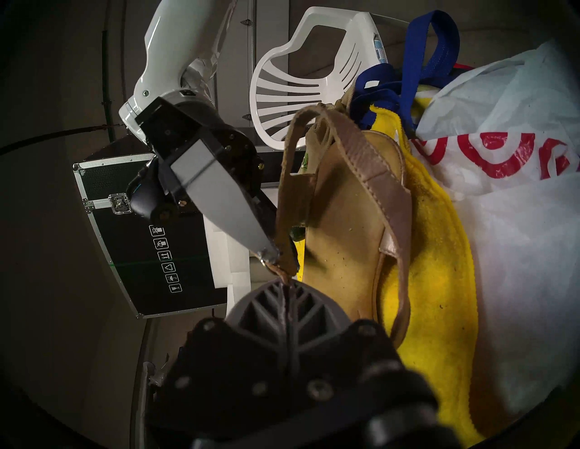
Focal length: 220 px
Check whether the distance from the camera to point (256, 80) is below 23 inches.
No

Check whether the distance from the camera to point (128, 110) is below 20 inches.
Yes

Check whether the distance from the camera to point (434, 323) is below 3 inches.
No

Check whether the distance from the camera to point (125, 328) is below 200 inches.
Yes

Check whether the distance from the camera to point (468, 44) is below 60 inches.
Yes

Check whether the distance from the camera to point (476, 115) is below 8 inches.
Yes

